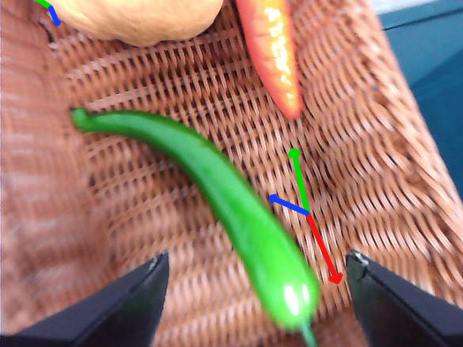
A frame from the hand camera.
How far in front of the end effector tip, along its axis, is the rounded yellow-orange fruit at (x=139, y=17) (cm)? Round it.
9 centimeters.

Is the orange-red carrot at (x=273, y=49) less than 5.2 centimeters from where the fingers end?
No.

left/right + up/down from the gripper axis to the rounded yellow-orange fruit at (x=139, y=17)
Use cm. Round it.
Left: 6 centimeters, up: 9 centimeters.

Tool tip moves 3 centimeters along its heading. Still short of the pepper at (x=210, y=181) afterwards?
Yes.

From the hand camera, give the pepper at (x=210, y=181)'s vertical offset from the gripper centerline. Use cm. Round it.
Up: 1 centimeter.

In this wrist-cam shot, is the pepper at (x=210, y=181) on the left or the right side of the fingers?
Left.

